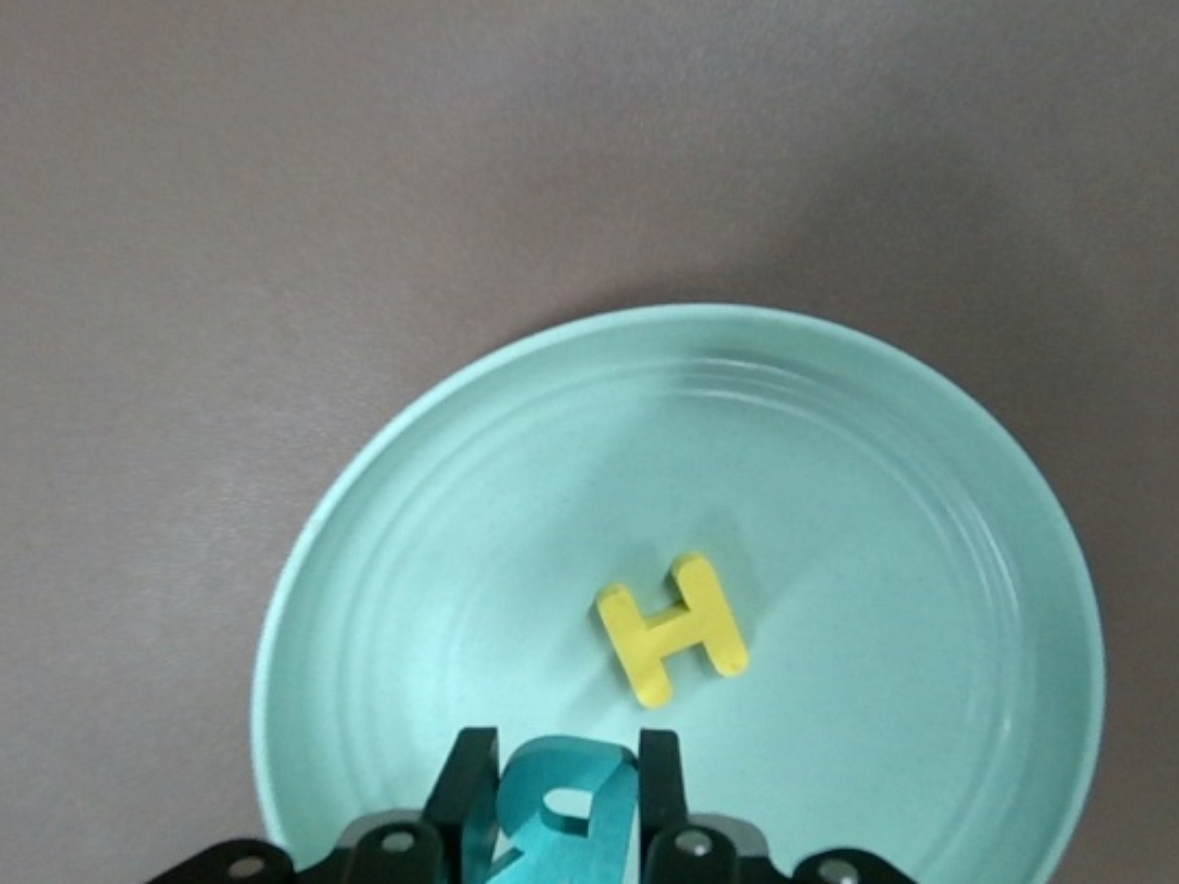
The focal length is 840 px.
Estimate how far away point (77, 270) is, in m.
0.192
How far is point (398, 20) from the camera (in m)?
0.188
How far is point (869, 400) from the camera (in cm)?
19.3
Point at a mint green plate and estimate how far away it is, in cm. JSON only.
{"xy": [908, 717], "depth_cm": 22.1}
